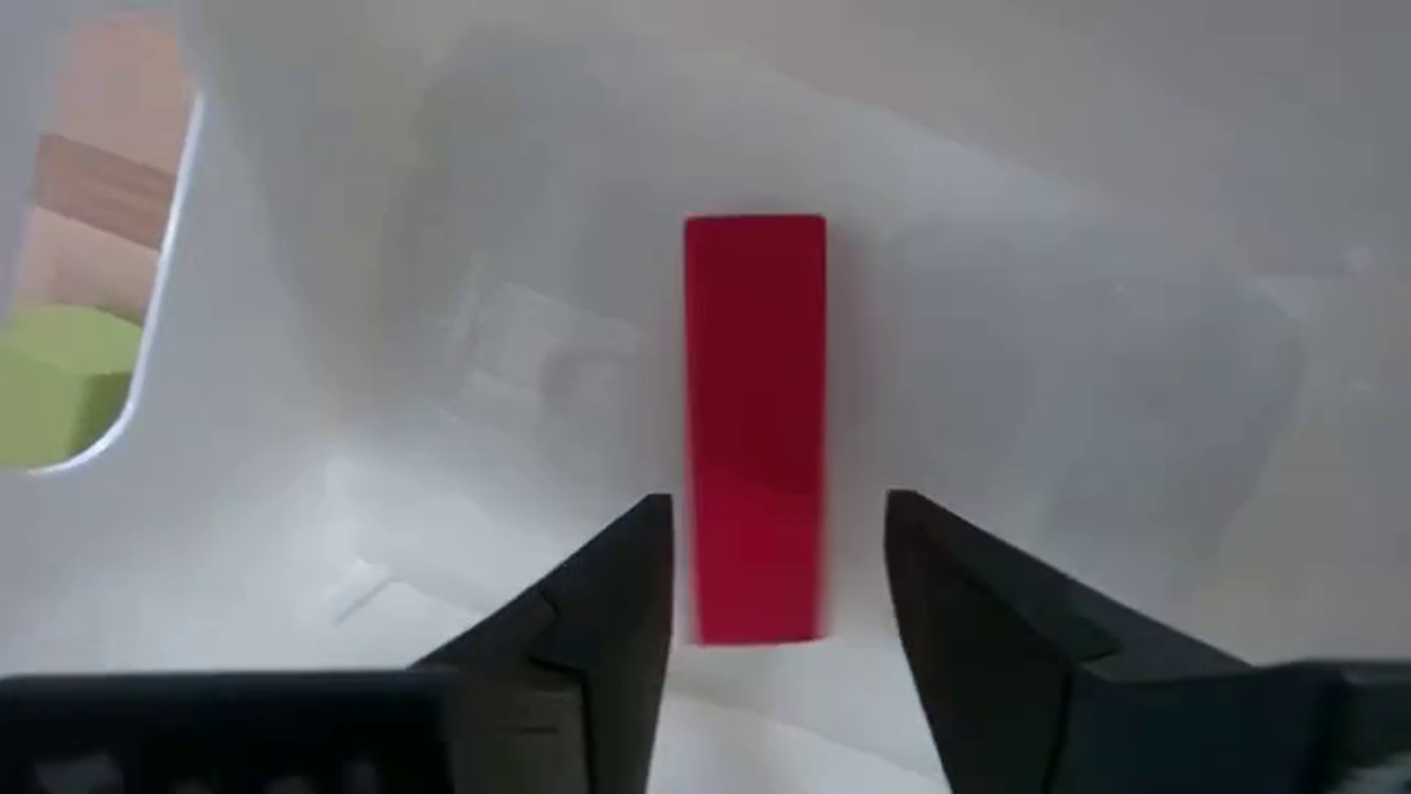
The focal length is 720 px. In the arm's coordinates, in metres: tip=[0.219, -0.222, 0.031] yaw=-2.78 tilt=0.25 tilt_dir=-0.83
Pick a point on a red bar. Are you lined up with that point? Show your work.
Red bar: pixel (752, 420)
Spot straight below the gripper: (789, 486)
Gap right in the image ≈ -0.007 m
Gap up in the image ≈ 0.012 m
Image right, in the arm's axes = (cos(yaw), sin(yaw)) = (cos(-2.78), sin(-2.78)) = (-0.935, -0.354)
Image up, in the arm's axes = (-sin(yaw), cos(yaw)) = (0.354, -0.935)
Move = gap right × image right + gap up × image up = -0.007 × (-0.935, -0.354) + 0.012 × (0.354, -0.935) = (0.011, -0.009) m
Goal = tip + move = (0.219, -0.222) + (0.011, -0.009) = (0.230, -0.231) m
Distance to move = √(0.011² + (-0.009)²) = 0.014 m
Lined up (within 0.02 m)? 0.014 < 0.02, so yes
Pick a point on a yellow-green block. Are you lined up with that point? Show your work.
Yellow-green block: pixel (62, 380)
Spot straight below the gripper: (789, 486)
Gap right in the image ≈ -0.131 m
Gap up in the image ≈ 0.020 m
Image right, in the arm's axes = (cos(yaw), sin(yaw)) = (cos(-2.78), sin(-2.78)) = (-0.935, -0.354)
Image up, in the arm's axes = (-sin(yaw), cos(yaw)) = (0.354, -0.935)
Move = gap right × image right + gap up × image up = -0.131 × (-0.935, -0.354) + 0.020 × (0.354, -0.935) = (0.130, 0.028) m
Goal = tip + move = (0.219, -0.222) + (0.130, 0.028) = (0.349, -0.194) m
Distance to move = √(0.130² + 0.028²) = 0.133 m
Lined up (within 0.02 m)? 0.133 ≥ 0.02, so no
